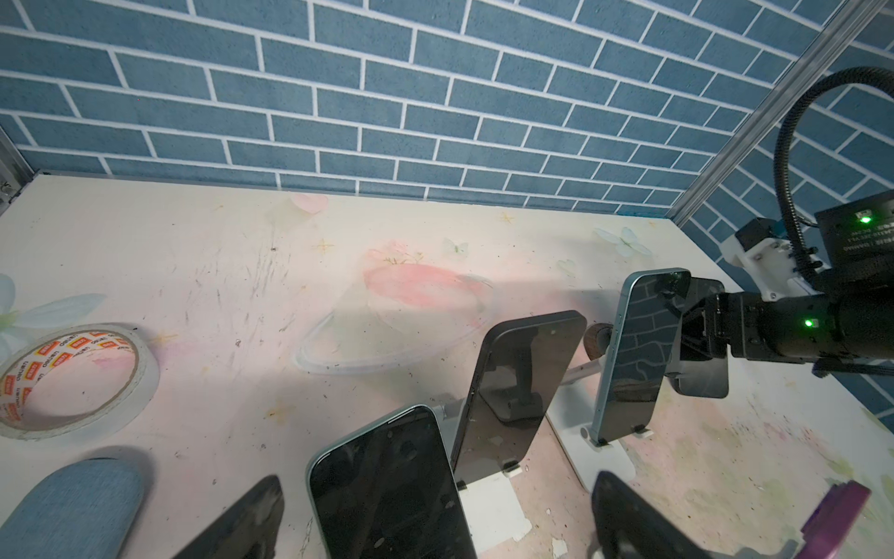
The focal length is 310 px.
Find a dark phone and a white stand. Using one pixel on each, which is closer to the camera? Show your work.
Dark phone: at (653, 292), depth ≈ 24.1 cm
White stand: at (579, 453), depth ≈ 32.1 cm
Comparison: 24.1 < 32.1
Closer to the camera: dark phone
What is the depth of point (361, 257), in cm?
42.9
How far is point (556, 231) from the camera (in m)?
0.591
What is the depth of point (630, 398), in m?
0.275
